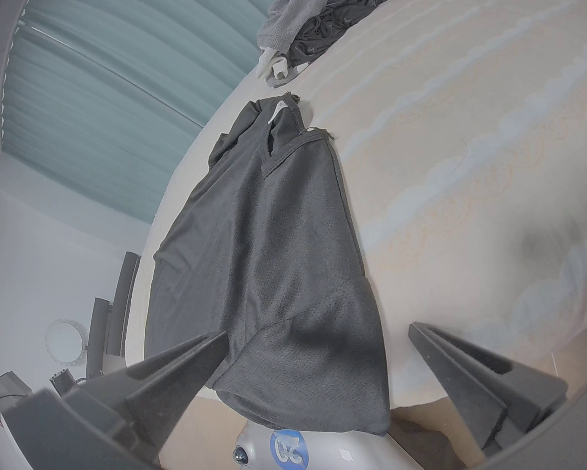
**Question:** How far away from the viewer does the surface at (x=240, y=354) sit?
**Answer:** 14.7 centimeters

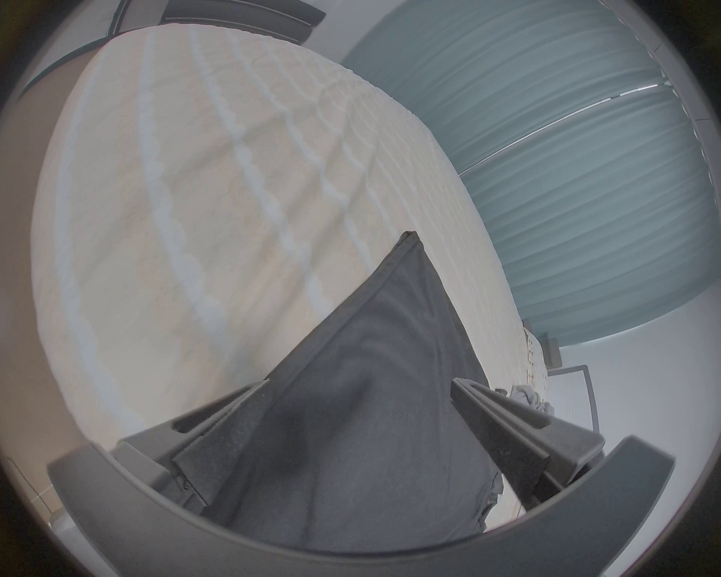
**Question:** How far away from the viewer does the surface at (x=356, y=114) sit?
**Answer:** 31.6 centimeters

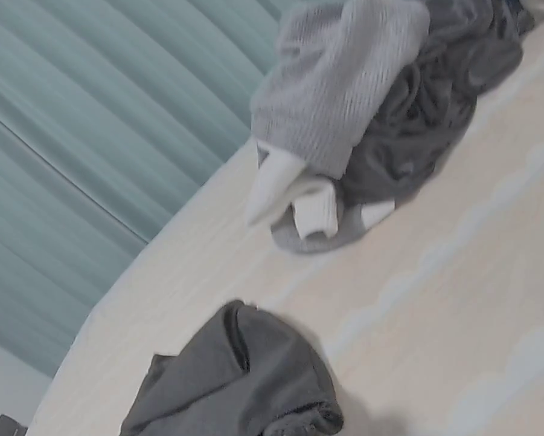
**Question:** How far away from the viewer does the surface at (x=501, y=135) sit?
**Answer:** 18.1 centimeters

